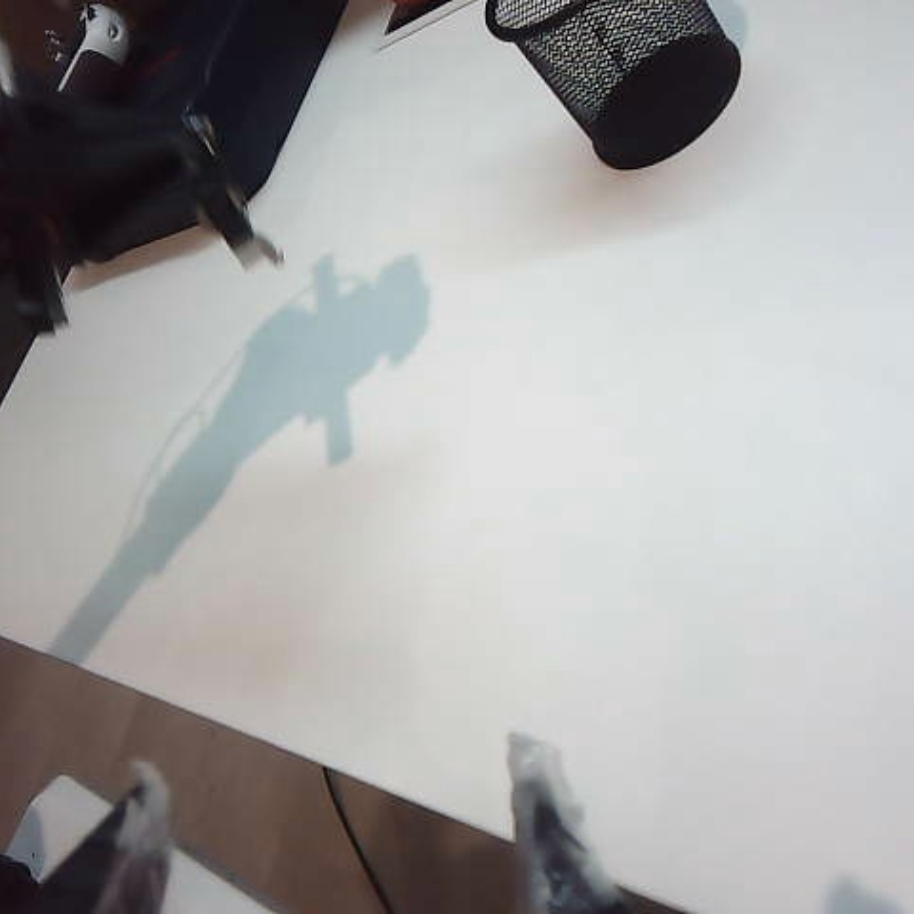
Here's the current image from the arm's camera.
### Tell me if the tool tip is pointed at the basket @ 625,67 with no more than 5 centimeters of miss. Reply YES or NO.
NO

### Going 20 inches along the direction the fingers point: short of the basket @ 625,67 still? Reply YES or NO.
NO

